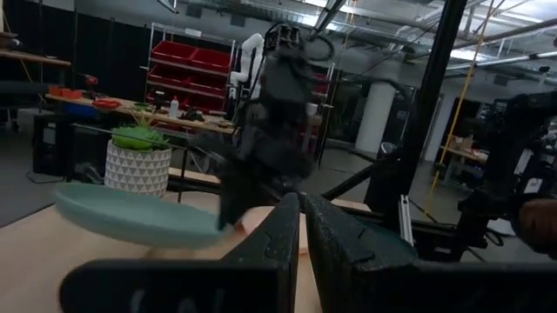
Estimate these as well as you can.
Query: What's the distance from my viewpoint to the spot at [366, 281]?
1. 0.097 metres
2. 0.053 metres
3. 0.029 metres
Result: 2.
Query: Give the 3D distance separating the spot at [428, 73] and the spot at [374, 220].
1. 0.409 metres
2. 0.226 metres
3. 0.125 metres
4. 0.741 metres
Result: 1.
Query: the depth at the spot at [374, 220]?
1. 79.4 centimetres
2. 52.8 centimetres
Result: 1.
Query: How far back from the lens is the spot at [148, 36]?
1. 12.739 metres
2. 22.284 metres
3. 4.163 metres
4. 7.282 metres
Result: 3.
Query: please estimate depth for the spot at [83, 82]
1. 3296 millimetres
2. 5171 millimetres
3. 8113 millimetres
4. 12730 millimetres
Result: 1.
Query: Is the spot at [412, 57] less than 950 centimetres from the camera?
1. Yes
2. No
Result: 1.
